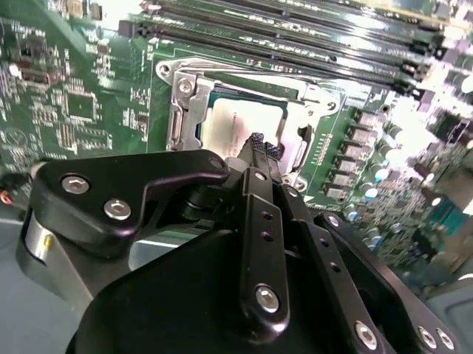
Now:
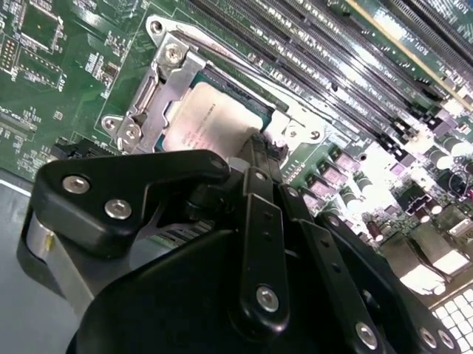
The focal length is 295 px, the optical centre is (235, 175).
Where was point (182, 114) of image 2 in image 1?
[211, 131]
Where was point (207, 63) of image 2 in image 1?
[215, 83]
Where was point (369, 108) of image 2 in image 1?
[372, 63]
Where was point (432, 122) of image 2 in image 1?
[439, 53]
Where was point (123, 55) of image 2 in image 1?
[147, 102]
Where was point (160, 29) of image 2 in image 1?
[168, 71]
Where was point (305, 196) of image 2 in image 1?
[343, 162]
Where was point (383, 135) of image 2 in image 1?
[396, 82]
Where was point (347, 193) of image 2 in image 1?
[383, 146]
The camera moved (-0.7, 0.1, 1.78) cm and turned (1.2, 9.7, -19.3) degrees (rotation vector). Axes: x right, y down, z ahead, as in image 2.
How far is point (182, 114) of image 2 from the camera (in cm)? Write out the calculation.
Match in image 1: (211, 131)
Lens distortion: small
Without the rotation = (211, 131) rotated by (-1.2, -9.7, 19.3) degrees = (176, 122)
Disparity in y = 122 - 114 = 8 px, too small to triangulate
Estimated depth ≈ 14.5 cm
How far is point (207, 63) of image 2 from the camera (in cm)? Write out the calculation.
Match in image 1: (215, 83)
Lens distortion: small
Without the rotation = (215, 83) rotated by (-1.2, -9.7, 19.3) degrees = (196, 78)
Disparity in y = 78 - 63 = 15 px
Pixels from centre = 78 - 175 = -97 px
Depth = (focal length × move down - pixels from centre × move ahead) / disparity = (295 × 0.1 - (-97) × 1.78) / 15 = (29.5 - (-172.66)) / 15 = 202.16 / 15 = 13.5 cm
